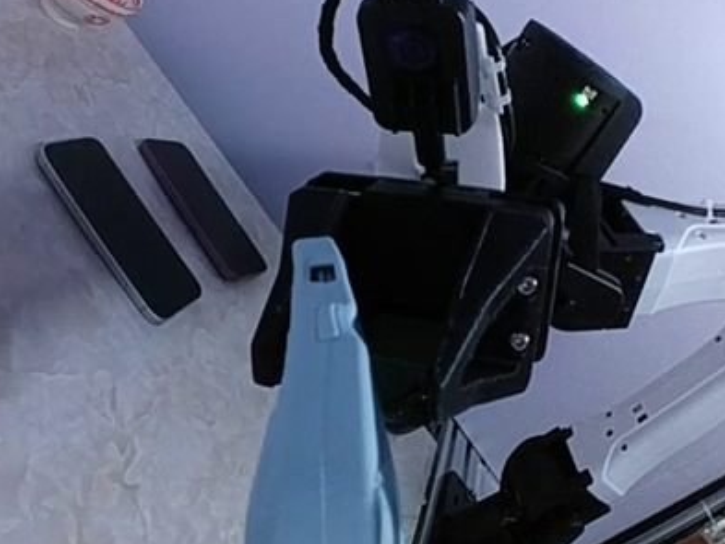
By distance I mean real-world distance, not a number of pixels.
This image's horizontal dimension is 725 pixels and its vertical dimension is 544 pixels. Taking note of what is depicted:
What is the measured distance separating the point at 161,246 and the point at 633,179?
0.489m

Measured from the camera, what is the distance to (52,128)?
0.432 m

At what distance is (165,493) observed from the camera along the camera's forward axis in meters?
0.326

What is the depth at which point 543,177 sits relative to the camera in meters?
0.291

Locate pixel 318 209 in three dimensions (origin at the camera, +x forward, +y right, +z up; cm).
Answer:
(23.0, -1.6, 2.2)

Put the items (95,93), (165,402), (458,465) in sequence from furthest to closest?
(458,465)
(95,93)
(165,402)

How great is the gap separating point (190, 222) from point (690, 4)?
0.557 m

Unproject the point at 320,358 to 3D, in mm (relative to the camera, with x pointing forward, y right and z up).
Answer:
(83, -5, -11)

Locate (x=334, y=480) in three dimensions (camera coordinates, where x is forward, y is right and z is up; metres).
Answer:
(0.061, -0.003, -0.020)

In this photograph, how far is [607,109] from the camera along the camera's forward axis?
10.96 inches

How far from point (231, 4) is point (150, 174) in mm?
301

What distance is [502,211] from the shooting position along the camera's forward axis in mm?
213

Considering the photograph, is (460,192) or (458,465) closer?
(460,192)

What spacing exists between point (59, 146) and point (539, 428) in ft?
1.992

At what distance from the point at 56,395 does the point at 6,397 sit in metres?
0.031

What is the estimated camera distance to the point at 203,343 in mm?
443

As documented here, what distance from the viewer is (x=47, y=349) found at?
12.39 inches

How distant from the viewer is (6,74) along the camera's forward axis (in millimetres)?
414

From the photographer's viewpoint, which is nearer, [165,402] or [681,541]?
[165,402]

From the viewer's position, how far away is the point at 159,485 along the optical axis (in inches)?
12.85

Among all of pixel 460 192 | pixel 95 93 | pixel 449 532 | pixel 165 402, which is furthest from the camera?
pixel 449 532

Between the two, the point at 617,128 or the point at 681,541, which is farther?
the point at 681,541

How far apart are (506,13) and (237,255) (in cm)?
38.4
